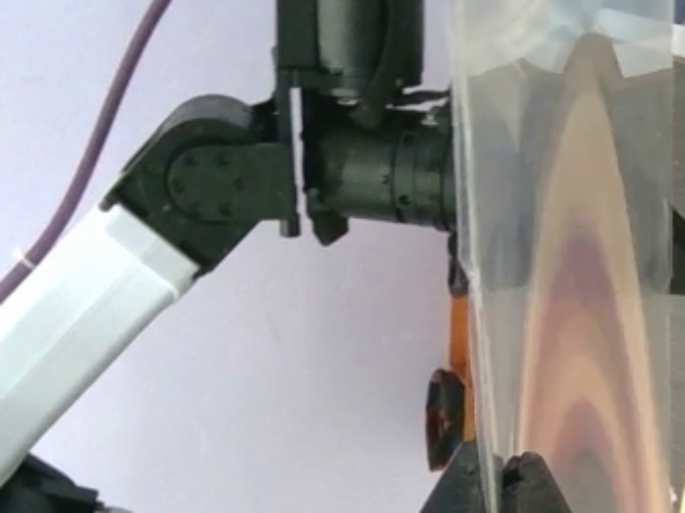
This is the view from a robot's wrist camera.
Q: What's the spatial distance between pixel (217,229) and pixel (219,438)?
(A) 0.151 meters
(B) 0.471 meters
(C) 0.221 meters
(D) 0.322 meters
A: (B)
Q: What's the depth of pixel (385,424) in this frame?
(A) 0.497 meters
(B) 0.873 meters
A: (B)
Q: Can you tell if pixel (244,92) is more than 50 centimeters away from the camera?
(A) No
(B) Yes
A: (B)
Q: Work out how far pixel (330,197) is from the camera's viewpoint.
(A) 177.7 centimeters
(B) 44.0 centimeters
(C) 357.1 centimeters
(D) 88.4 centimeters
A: (B)
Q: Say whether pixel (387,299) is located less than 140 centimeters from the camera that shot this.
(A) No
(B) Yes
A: (B)
